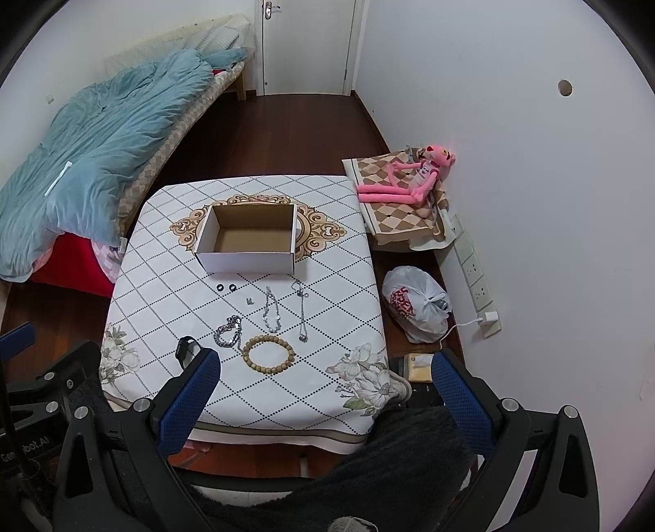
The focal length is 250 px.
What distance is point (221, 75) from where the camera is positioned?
116.6 centimetres

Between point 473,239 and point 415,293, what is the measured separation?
272mm

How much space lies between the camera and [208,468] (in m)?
0.592

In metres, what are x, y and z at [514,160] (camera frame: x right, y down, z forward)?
(0.507, -0.316, 0.482)

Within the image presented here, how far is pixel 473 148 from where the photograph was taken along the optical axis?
0.646 meters

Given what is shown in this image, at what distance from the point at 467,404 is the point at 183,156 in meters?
1.877

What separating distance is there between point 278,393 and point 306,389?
4.5cm

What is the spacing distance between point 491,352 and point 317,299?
589 millimetres

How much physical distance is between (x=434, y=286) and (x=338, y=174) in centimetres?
88.5

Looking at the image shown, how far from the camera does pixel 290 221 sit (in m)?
0.511

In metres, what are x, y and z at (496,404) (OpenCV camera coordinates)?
(0.058, 0.043, 0.063)

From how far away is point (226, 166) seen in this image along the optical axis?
134.1 cm

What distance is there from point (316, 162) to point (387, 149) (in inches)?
18.32

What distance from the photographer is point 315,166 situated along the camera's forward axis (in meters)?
1.386

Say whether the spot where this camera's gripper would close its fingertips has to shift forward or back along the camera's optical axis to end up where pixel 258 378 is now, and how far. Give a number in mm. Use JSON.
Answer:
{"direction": "forward", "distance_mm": 249}

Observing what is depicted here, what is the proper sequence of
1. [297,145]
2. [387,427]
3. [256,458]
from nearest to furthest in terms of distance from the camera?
[387,427] → [256,458] → [297,145]

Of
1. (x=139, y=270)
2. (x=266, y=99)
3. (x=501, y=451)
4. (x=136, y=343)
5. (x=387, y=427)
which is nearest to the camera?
(x=501, y=451)

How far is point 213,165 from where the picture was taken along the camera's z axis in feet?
4.395

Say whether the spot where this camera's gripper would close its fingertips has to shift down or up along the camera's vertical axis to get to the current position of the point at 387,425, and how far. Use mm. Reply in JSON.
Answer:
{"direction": "down", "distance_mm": 201}

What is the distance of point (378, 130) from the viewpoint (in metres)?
1.539

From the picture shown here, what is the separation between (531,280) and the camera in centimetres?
48.3

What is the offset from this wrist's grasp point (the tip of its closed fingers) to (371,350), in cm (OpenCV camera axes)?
(7.7, 8.7, 28.5)

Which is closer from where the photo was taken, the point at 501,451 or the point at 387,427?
the point at 501,451

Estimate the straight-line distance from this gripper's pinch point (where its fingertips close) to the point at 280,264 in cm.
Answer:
33.4

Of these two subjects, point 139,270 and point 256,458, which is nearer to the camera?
point 139,270

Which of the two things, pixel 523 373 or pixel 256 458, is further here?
pixel 256 458

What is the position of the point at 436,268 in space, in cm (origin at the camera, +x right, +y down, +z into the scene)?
(46.1, -4.2, 98.9)
